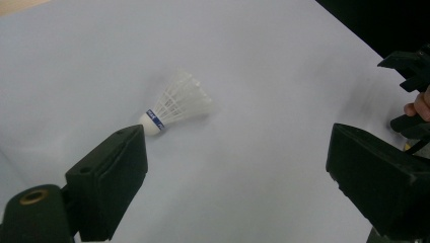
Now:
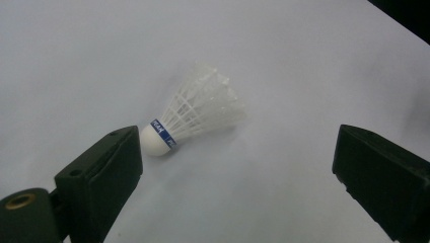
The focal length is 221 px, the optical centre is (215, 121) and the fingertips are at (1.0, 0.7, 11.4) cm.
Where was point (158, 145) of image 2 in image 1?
[152, 127]
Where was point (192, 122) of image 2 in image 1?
[175, 111]
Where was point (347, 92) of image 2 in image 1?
[299, 89]
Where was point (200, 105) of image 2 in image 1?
[180, 100]
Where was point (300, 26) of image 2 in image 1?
[264, 34]
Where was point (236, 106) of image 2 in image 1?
[206, 101]
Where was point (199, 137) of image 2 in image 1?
[181, 122]
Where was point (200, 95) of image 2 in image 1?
[180, 93]
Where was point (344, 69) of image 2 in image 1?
[297, 70]
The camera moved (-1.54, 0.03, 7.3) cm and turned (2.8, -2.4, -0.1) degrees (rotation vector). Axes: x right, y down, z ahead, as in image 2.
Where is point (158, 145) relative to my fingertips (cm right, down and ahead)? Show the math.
In image 1: (152, 127)
Lens distortion: small
Corrected for the turn = (152, 127) rotated by (-2.8, 2.4, 0.1) degrees = (162, 138)
Parallax in y = 138 - 145 = -7 px, too small to triangulate
Depth by eye ≈ 16.2 cm
Right of the camera = (x - centre x) · depth / focal length = (158 - 215) · 16.2 / 221 = -4.2 cm
Down from the camera = (y - centre y) · depth / focal length = (145 - 121) · 16.2 / 221 = 1.8 cm
Offset = (right, down, depth) - fingertips = (-4.2, 1.8, 16.2) - (1.0, 0.7, 11.4) = (-5.2, 1.1, 4.8) cm
Is that point where the fingertips would close? no
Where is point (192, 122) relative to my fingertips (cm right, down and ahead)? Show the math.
In image 1: (175, 111)
Lens distortion: small
Corrected for the turn = (175, 111) rotated by (-2.8, 2.4, 0.1) degrees = (185, 122)
Parallax in x = 185 - 192 = -7 px, too small to triangulate
Depth by eye ≈ 16.4 cm
Right of the camera = (x - centre x) · depth / focal length = (192 - 215) · 16.4 / 221 = -1.7 cm
Down from the camera = (y - centre y) · depth / focal length = (122 - 121) · 16.4 / 221 = 0.1 cm
Offset = (right, down, depth) - fingertips = (-1.7, 0.1, 16.4) - (1.0, 0.7, 11.4) = (-2.7, -0.6, 5.0) cm
Is that point where the fingertips would close? no
